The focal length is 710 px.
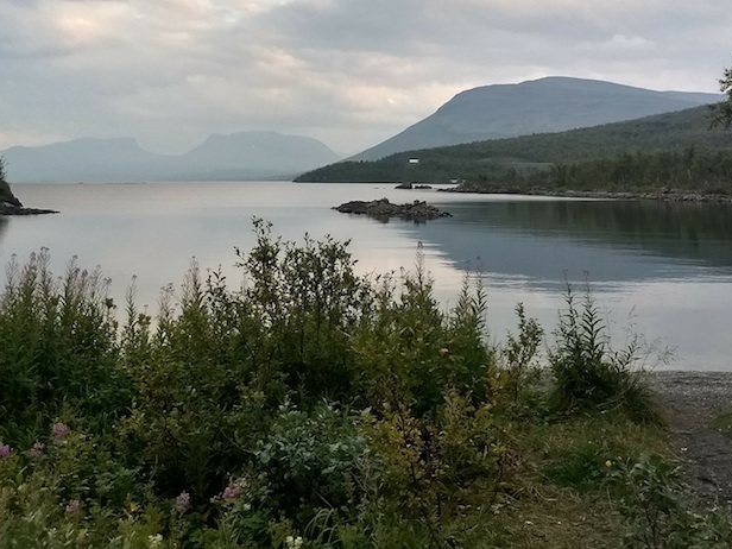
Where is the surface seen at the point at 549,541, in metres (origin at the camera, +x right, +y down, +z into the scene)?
(1.14, 1.65, 4.41)

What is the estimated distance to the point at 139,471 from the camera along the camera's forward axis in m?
4.81

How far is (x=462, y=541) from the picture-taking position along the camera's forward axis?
164 inches

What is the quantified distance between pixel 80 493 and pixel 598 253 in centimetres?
3708

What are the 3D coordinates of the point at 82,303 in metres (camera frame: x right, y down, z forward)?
(-2.80, 0.29, 7.07)

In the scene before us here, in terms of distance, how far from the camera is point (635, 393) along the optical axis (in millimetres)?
7301

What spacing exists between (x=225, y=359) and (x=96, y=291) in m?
2.97

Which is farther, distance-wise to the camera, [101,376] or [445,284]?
[445,284]

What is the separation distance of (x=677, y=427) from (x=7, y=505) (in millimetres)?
6178

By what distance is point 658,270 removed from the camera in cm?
3154

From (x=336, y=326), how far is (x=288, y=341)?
1.91ft

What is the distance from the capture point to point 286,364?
630 centimetres

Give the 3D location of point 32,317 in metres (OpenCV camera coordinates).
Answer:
(-2.95, 0.38, 6.33)

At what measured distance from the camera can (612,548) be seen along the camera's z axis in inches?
155

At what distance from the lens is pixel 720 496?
5239mm

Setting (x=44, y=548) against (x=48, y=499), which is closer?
(x=44, y=548)

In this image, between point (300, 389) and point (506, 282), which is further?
point (506, 282)

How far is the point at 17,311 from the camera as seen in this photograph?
6.36 m

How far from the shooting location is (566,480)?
545 cm

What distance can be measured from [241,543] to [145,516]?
2.19 feet

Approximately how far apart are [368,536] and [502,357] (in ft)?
13.8

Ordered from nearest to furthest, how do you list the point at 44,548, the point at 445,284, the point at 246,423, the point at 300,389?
the point at 44,548
the point at 246,423
the point at 300,389
the point at 445,284

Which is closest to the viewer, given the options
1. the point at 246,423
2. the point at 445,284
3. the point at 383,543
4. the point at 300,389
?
the point at 383,543
